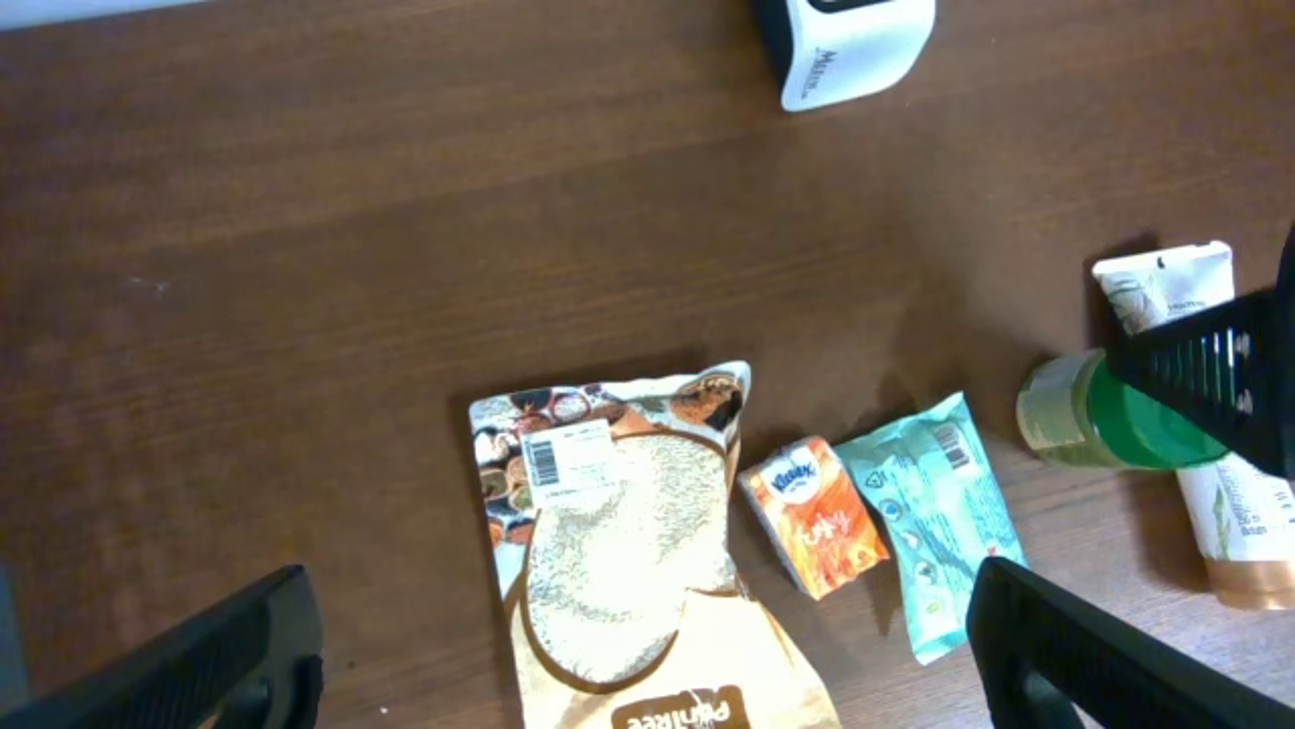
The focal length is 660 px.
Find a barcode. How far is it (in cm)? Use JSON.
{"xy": [945, 434], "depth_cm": 36.1}
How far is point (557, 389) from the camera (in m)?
0.361
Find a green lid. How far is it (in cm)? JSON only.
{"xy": [1148, 434], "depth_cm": 31.1}
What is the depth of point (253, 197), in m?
0.376
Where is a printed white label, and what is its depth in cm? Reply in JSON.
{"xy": [569, 454], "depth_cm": 35.7}
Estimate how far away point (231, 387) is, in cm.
35.7
